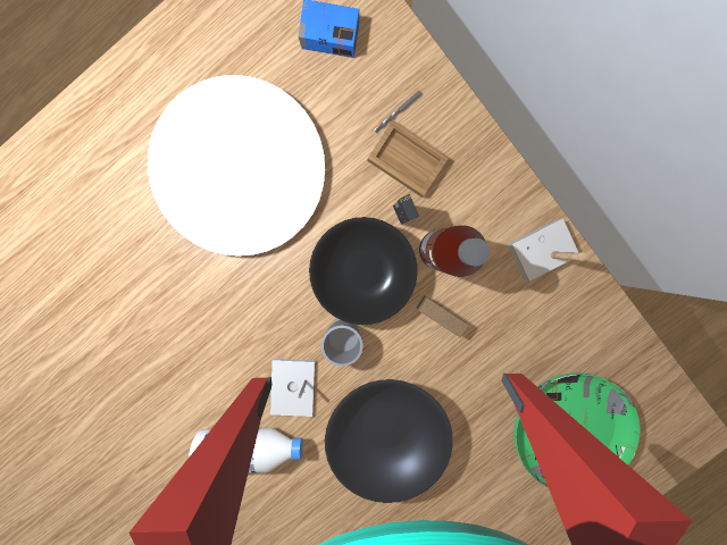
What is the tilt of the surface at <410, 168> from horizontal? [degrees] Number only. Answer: 0
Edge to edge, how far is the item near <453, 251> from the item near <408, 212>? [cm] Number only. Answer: 3.4
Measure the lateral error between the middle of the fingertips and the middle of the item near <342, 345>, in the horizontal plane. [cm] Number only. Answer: 10.1
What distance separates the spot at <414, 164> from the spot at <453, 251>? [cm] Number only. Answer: 18.6
